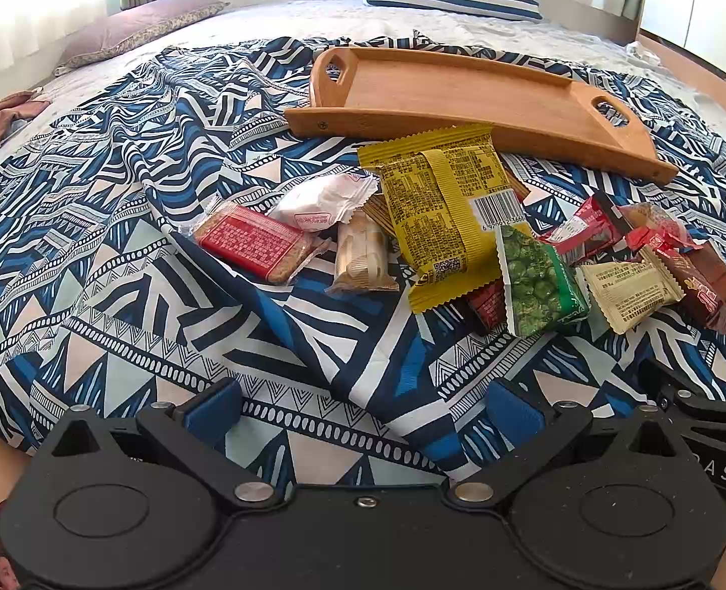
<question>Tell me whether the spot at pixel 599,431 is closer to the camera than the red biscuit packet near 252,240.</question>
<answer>Yes.</answer>
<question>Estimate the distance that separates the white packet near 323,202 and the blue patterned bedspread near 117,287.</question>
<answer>About 12.5 cm.</answer>
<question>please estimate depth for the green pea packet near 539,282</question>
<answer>About 15.0 cm.</answer>
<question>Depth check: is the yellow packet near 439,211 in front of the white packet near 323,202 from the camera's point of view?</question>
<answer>Yes.</answer>
